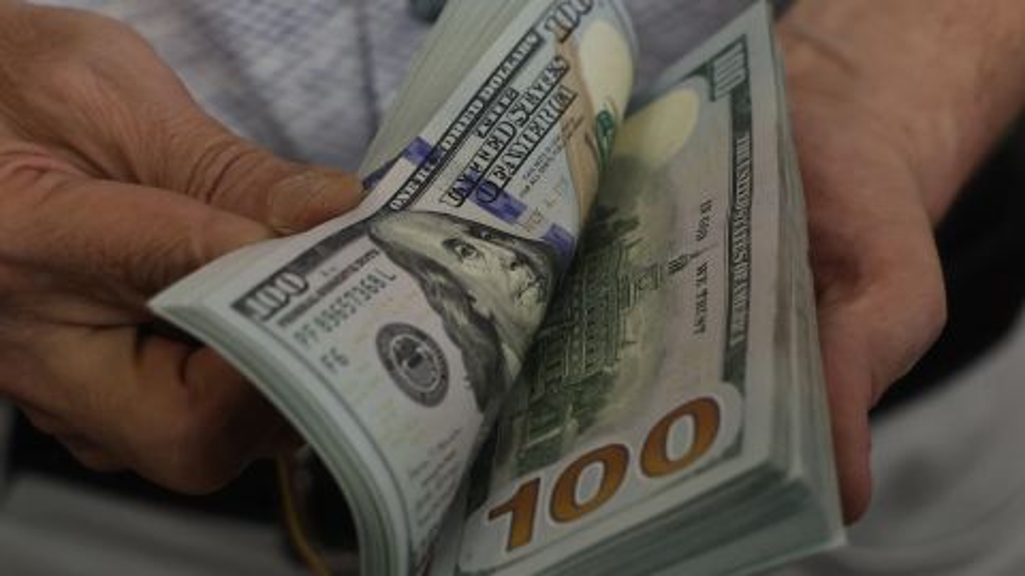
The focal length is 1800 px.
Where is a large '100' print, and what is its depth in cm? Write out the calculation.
Location: (618, 470)
Endpoints: (490, 528), (739, 408)
Span in pixels = sqrt((739 - 490)^2 + (528 - 408)^2) = 276 px
Real span: about 4.8 cm
Distance = focal length * real span / span in pixels = 1800 * 4.8 / 276 = 31.3 cm
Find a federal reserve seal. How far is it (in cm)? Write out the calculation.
Location: (415, 363)
Endpoints: (387, 325), (440, 402)
Span in pixels = sqrt((440 - 387)^2 + (402 - 325)^2) = 93 px
Real span: about 1.6 cm
Distance = focal length * real span / span in pixels = 1800 * 1.6 / 93 = 31.0 cm
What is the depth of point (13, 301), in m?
0.366
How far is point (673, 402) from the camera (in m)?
0.321
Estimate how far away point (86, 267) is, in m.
0.344
